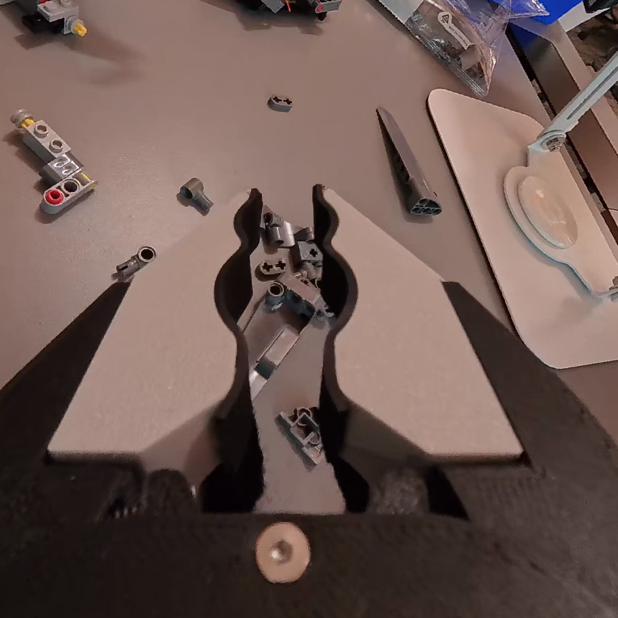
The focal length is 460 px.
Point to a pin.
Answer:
(137,262)

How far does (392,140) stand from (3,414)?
275mm

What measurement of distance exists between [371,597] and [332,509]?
15.1cm

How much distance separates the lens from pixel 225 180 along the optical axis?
21.9 centimetres

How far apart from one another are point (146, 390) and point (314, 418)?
0.435 feet

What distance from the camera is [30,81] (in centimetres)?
18.1

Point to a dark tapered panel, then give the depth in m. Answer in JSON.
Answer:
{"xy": [406, 162], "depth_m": 0.284}

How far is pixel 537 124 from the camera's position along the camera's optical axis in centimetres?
42.4

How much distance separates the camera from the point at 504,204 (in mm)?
341

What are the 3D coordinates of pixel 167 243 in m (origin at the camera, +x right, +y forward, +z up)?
(-0.061, 0.193, 0.030)

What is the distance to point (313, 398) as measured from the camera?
0.21m

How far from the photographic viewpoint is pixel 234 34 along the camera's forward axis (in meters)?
0.26

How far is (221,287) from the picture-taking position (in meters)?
0.09

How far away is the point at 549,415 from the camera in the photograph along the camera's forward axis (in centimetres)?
7.4

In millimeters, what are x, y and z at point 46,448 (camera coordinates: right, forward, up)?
(-37, 66, -19)
